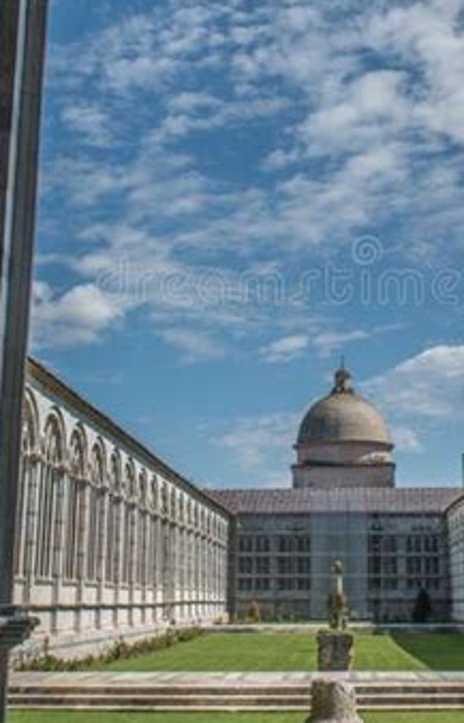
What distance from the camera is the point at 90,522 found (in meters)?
41.4

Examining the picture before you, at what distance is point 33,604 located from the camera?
32.8 m

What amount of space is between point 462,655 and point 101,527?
544 inches

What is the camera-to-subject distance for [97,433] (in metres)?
41.5

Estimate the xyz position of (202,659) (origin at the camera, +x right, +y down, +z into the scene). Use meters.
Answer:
(-0.84, 8.59, 35.56)

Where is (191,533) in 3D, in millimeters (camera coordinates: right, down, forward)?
(-2316, 9894, 70589)

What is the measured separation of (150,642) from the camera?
4398cm

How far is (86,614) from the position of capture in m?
40.5

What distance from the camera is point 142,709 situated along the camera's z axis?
72.8 feet

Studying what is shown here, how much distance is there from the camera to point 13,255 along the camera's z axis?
7.18 metres

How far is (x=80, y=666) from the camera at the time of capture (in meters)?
32.4

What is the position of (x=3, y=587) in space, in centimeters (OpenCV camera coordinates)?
(-128, 126, 693)

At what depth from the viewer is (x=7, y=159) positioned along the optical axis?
7.12 m
